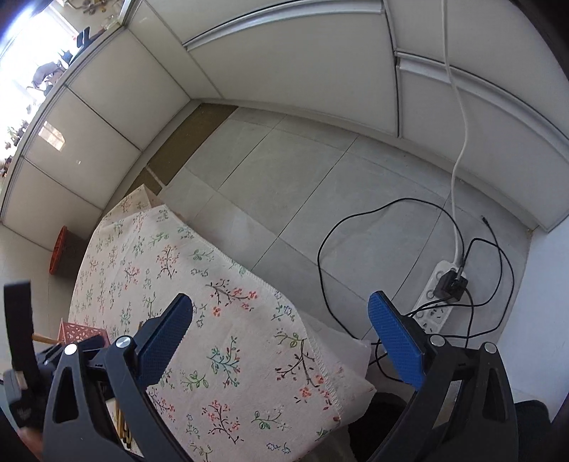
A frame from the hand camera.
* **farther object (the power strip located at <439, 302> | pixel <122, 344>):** The power strip located at <439, 302>.
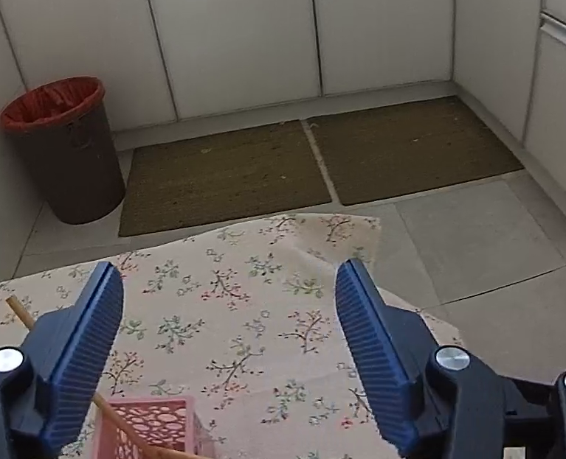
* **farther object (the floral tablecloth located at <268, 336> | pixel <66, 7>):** Pixel <66, 7>.
